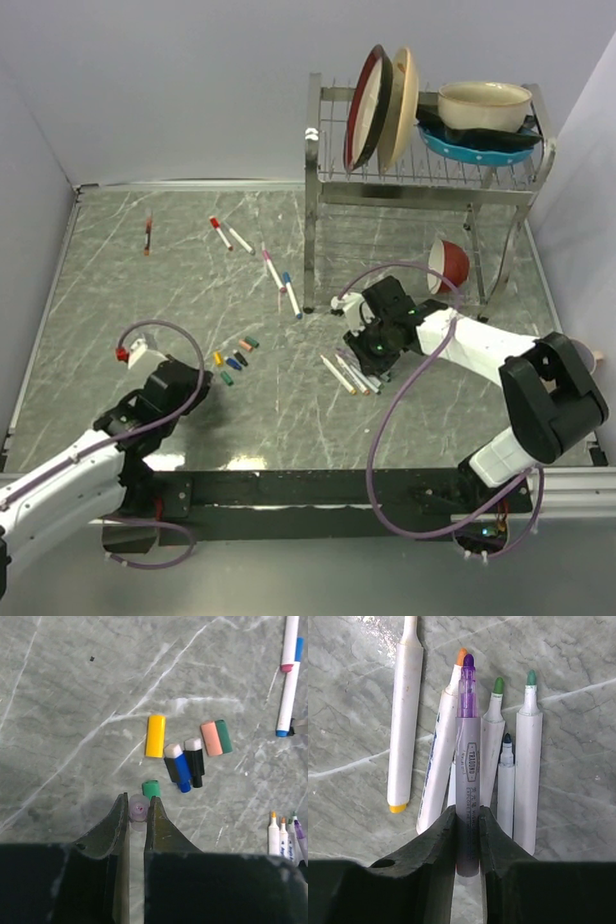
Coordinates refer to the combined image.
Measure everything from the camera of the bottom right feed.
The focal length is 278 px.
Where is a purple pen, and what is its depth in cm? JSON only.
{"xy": [468, 738], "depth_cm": 11.8}
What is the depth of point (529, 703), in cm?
13.2
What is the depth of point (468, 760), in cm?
12.0
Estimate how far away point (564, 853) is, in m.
0.175
